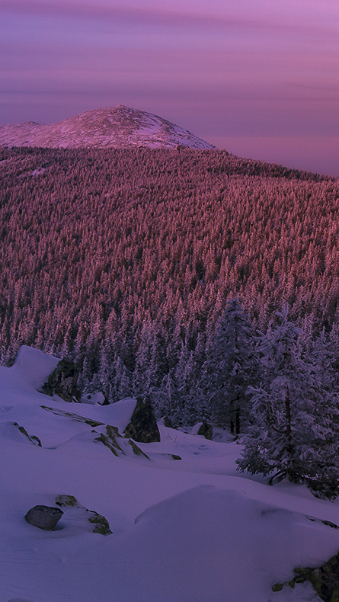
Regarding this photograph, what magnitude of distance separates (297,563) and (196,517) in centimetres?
168

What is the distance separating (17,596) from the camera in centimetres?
708

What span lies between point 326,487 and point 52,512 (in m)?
12.8

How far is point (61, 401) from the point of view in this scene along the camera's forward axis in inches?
1123

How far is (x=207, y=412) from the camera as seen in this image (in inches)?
2161

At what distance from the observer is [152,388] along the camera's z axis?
255ft

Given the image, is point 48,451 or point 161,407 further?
point 161,407

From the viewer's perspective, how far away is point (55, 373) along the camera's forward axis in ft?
98.0

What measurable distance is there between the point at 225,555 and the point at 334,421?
67.8ft

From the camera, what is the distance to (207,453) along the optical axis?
85.8 feet

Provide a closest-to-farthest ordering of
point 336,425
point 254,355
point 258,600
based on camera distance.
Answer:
point 258,600
point 336,425
point 254,355

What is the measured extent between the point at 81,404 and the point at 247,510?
2167 cm

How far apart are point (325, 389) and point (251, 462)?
12.7 feet

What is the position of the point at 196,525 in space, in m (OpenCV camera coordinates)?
(0.42, 3.71, 9.27)

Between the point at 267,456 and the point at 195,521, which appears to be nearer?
the point at 195,521

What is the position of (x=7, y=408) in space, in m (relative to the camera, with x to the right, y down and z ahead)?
(-6.49, 4.33, 21.67)

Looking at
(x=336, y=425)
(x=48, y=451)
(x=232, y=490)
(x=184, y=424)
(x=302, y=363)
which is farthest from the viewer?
(x=184, y=424)

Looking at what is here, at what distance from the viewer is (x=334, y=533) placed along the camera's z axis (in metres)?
8.98

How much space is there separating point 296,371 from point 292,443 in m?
2.54

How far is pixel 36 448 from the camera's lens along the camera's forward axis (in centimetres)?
1512

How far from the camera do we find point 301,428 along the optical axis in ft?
63.6

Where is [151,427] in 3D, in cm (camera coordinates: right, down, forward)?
(-96, 632, 2740)

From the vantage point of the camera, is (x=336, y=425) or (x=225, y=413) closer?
(x=336, y=425)
